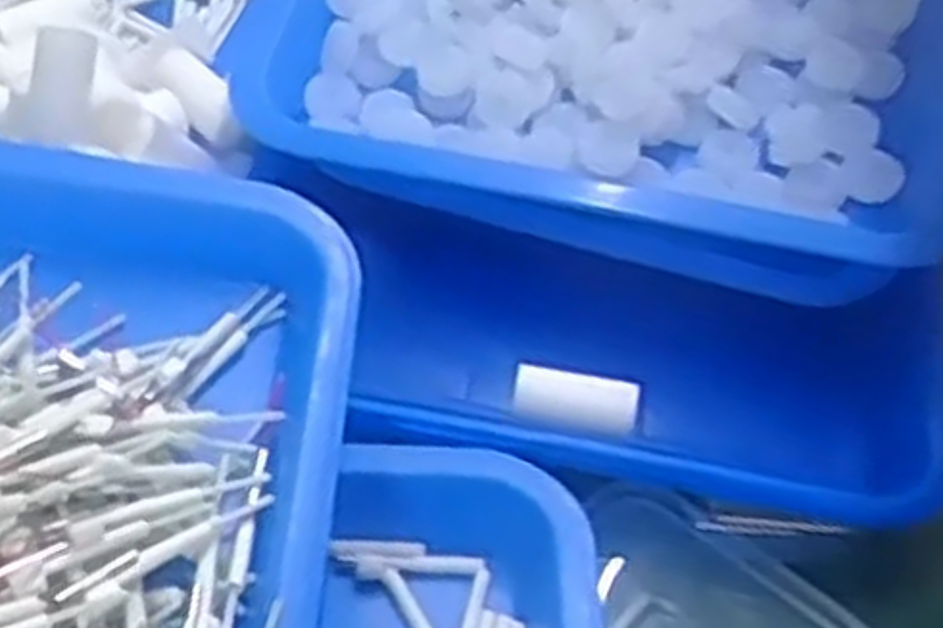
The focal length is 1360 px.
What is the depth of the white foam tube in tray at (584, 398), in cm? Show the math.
Edge pixels: (512, 389), (639, 412)
Physical size ≈ 4.3 cm
Size in the image = √((639 - 512)² + (412 - 389)²) = 129 px
Distance = focal length × physical size / size in the image = 1360 × 4.3 / 129 = 45.3 cm
